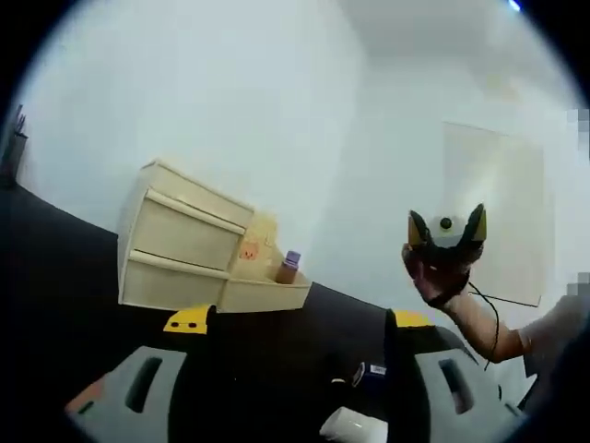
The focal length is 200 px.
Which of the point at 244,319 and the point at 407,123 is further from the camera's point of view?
the point at 407,123

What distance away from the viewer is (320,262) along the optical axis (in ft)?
2.739

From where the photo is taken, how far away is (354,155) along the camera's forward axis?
90.6cm

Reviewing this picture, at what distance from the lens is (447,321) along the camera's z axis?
468 mm

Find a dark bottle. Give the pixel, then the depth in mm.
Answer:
(371, 373), 135 mm

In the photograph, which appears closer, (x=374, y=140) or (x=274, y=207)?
(x=274, y=207)

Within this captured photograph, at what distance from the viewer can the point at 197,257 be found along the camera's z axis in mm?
191

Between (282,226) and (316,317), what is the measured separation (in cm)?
40.1

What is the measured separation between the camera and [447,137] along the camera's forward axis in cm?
65.1

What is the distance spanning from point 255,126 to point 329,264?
60.4cm

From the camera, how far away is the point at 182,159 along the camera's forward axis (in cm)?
37.5

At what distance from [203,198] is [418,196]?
773mm

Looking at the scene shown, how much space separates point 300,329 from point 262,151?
1.615 ft

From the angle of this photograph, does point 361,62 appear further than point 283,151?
Yes

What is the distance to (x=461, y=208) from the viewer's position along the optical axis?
1.835ft

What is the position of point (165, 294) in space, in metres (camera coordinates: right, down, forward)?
(-0.143, 0.079, 0.164)

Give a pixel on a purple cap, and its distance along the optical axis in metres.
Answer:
[293, 256], 0.385 metres

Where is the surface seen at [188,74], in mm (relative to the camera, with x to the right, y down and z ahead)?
(-263, -352, 311)

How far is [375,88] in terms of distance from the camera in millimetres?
963

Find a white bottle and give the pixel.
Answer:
[355, 425]
